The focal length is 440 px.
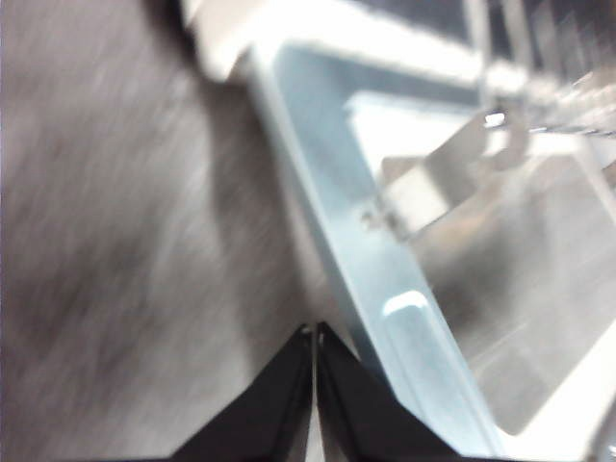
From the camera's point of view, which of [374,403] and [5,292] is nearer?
[374,403]

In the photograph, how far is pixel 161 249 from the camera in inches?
5.62

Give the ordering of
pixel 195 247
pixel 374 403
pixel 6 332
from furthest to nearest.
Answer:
pixel 195 247 > pixel 6 332 > pixel 374 403

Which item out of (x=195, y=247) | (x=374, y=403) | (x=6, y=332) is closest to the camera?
(x=374, y=403)

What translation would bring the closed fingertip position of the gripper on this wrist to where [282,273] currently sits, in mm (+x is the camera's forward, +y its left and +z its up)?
(52, 14, 13)

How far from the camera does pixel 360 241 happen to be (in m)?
0.160

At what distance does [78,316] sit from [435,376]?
4.82 inches

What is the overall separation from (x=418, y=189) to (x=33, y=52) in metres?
0.157

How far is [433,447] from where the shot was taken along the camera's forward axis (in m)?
0.067

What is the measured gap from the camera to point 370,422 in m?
0.073

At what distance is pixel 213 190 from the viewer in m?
0.160

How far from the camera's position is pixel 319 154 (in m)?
0.161

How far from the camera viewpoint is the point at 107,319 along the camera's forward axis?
12.9 cm

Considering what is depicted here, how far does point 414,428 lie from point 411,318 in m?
0.095

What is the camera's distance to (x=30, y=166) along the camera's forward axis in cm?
12.1

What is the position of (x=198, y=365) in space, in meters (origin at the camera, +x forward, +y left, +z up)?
(0.145, 0.038, -0.044)

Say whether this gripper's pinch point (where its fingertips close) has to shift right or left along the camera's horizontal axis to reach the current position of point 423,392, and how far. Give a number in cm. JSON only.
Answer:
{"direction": "right", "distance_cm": 3.7}

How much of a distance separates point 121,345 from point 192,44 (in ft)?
0.356

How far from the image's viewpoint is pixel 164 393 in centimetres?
13.6

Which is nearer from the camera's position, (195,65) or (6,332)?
(6,332)

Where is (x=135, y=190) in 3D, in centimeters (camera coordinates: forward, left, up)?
(14.1, 5.8, 1.3)

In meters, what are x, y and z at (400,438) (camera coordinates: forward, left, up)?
(0.069, -0.013, -0.033)

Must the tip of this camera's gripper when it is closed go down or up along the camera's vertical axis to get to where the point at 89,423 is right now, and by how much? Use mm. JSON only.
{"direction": "down", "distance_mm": 23}

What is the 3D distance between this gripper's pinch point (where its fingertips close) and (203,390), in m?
0.049

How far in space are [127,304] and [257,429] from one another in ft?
0.257

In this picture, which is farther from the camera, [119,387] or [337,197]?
[337,197]

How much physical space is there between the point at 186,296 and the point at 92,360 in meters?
0.033
